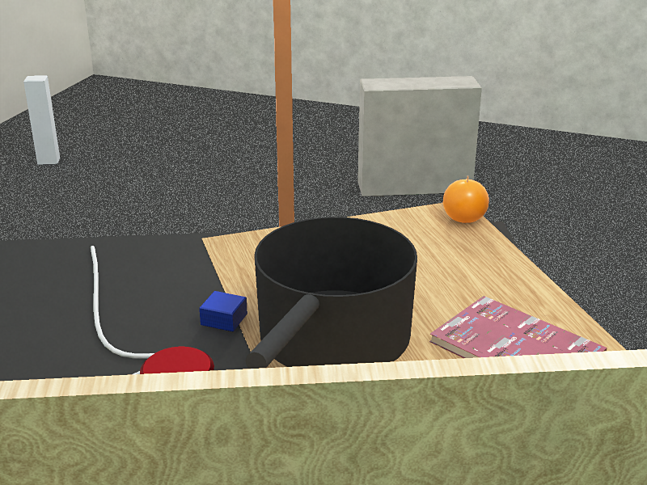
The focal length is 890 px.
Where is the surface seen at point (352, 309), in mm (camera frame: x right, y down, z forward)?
(33, 76, 1018)

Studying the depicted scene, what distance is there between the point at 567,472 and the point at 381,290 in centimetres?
39.4

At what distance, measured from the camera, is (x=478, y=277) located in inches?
49.94

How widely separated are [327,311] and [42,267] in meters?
0.501

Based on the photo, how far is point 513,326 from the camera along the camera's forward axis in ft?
3.726

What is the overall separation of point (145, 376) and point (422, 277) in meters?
0.710

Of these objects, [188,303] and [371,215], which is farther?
[371,215]

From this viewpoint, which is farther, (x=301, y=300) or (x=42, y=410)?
(x=301, y=300)

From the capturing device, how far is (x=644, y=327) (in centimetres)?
269.2

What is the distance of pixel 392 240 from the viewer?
3.791ft

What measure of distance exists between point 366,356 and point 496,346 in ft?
0.550

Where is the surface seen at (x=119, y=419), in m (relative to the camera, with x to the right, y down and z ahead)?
(-0.138, 0.120, 0.604)

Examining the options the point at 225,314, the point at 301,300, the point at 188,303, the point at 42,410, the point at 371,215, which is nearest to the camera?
the point at 42,410

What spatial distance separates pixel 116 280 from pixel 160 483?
66.6 centimetres

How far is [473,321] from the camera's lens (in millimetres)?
1147

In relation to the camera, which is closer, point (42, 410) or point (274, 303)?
point (42, 410)

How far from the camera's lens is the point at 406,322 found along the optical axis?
108.7 cm

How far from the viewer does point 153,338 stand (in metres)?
1.138

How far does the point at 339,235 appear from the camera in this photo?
1191mm

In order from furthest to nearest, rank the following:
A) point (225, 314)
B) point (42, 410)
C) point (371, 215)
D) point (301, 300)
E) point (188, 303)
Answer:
point (371, 215) → point (188, 303) → point (225, 314) → point (301, 300) → point (42, 410)

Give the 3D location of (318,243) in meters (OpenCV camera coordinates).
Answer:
(-0.007, 0.002, 1.194)

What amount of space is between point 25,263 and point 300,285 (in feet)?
1.368

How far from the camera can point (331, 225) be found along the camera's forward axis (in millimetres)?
1185
